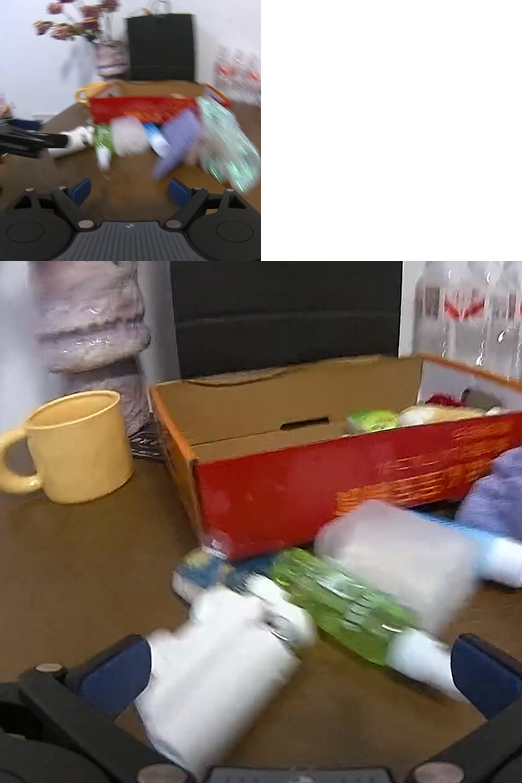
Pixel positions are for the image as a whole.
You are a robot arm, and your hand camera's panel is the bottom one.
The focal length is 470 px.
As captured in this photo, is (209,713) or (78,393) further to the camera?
(78,393)

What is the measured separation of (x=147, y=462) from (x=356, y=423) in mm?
213

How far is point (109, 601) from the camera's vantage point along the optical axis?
0.294m

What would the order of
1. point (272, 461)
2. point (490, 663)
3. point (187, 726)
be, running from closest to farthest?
point (490, 663), point (187, 726), point (272, 461)

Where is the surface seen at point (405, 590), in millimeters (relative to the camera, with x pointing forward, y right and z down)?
(238, 75, 36)

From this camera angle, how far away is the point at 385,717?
208 mm

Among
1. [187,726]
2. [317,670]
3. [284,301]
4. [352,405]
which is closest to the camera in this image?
[187,726]

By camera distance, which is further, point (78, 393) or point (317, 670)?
point (78, 393)

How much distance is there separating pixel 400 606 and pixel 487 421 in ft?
0.548

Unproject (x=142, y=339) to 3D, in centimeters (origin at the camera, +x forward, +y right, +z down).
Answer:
(48.1, -13.2, -19.7)

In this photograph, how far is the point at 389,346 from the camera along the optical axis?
20.01 inches

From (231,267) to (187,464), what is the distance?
285 millimetres

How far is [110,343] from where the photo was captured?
0.452 meters

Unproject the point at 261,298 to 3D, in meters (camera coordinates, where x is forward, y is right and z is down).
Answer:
(0.461, -0.003, -0.234)

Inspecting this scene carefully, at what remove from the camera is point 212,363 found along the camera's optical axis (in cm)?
48.9

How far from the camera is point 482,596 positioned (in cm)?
26.9

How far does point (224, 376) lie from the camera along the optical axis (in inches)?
18.17

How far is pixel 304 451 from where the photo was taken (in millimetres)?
273

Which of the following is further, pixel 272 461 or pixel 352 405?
pixel 352 405

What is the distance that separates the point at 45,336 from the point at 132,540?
0.860 ft

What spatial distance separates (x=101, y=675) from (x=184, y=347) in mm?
429

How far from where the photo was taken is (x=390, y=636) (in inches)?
8.68

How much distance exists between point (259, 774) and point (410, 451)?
272mm
